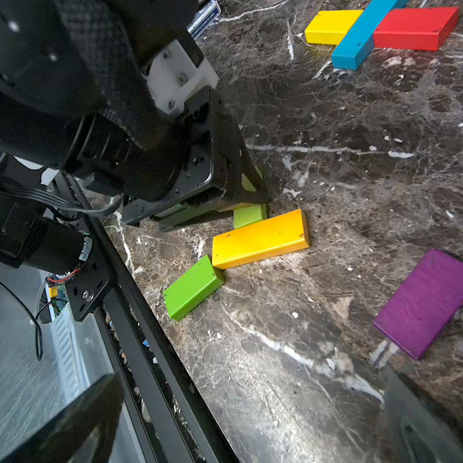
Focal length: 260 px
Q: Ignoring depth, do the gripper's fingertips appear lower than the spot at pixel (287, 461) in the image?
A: no
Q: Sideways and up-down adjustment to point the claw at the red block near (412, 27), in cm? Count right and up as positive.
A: (14.5, 14.1)
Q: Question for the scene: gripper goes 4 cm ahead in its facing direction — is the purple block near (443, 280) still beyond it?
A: yes
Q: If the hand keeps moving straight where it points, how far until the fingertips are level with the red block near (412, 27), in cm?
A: 22.6
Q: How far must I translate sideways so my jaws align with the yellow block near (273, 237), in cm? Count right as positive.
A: 2.0
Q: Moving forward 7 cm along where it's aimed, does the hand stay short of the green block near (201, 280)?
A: yes
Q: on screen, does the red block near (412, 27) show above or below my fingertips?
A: above
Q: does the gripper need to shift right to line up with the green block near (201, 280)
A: no
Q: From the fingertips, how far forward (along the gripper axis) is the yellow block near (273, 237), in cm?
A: 13.6
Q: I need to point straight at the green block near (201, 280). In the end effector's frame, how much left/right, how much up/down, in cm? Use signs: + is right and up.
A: (-4.5, -5.4)
